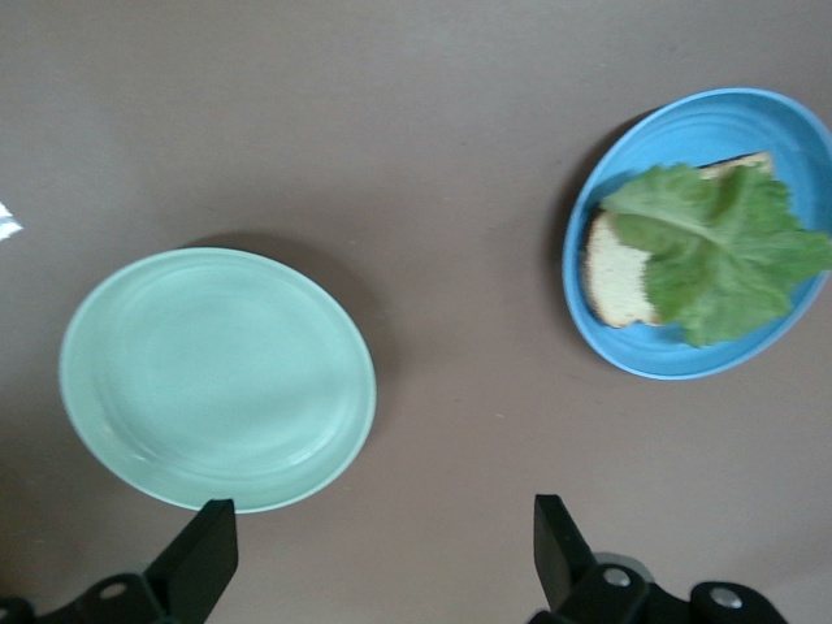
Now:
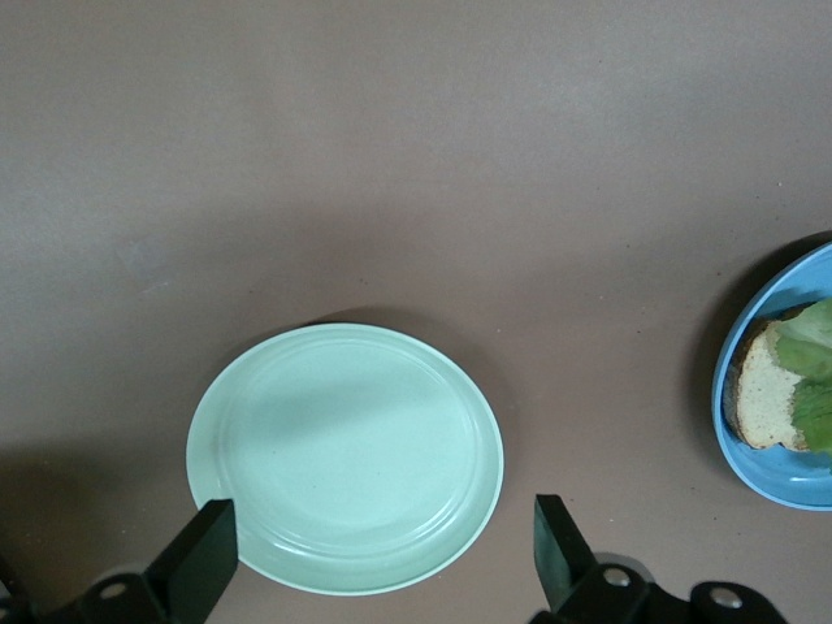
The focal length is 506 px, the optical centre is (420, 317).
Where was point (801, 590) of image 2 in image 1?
[687, 459]
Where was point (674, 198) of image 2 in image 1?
[500, 89]
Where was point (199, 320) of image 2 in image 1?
[56, 265]
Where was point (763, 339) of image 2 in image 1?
[605, 220]
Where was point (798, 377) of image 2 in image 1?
[645, 254]
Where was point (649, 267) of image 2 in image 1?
[488, 162]
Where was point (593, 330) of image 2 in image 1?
[445, 232]
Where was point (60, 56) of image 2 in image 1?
out of view
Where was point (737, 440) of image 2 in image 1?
[600, 322]
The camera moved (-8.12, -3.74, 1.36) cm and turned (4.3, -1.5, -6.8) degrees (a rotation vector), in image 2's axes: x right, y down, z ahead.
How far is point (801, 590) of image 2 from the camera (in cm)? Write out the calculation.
In image 1: (687, 459)
Lens distortion: small
Corrected for the turn = (687, 459) rotated by (-4.3, 1.5, 6.8) degrees = (690, 536)
Parallax in x = 690 - 801 = -111 px
Pixels from centre = 690 - 420 = 270 px
Depth = (focal length * move right - pixels from centre * move ahead) / parallax = (506 * (-8.12) - 270 * 1.36) / (-111) = (-4108.72 - 367.2) / (-111) = -4475.92 / (-111) = 40.3 cm
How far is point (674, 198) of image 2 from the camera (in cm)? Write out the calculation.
In image 1: (500, 89)
Lens distortion: small
Corrected for the turn = (500, 89) rotated by (-4.3, 1.5, 6.8) degrees = (535, 144)
Parallax in x = 535 - 674 = -139 px
Pixels from centre = 535 - 420 = 115 px
Depth = (focal length * move right - pixels from centre * move ahead) / parallax = (506 * (-8.12) - 115 * 1.36) / (-139) = (-4108.72 - 156.4) / (-139) = -4265.12 / (-139) = 30.7 cm
